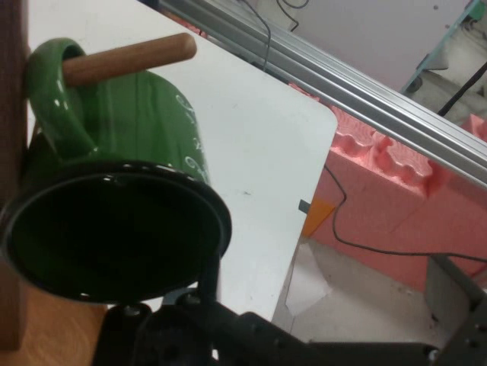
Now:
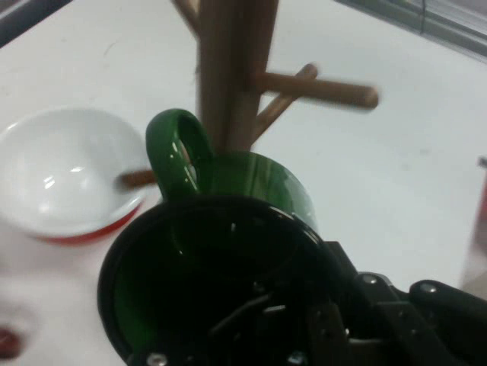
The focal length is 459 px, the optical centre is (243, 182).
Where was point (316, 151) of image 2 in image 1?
hidden
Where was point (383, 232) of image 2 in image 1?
hidden
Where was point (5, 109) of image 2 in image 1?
out of view
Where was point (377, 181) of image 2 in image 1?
hidden
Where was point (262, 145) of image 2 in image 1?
hidden
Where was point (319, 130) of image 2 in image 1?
hidden
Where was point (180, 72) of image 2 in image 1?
out of view
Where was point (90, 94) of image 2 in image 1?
out of view
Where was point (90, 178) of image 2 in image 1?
out of view
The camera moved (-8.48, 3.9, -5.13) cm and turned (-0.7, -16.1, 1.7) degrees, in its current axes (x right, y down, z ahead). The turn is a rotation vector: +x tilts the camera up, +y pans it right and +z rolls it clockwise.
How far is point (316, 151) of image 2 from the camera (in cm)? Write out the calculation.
Match in image 1: hidden, so can't triangulate
Estimated depth ≈ 53.9 cm
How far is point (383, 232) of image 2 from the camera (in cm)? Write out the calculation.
Match in image 1: hidden, so can't triangulate
Estimated depth ≈ 48.0 cm
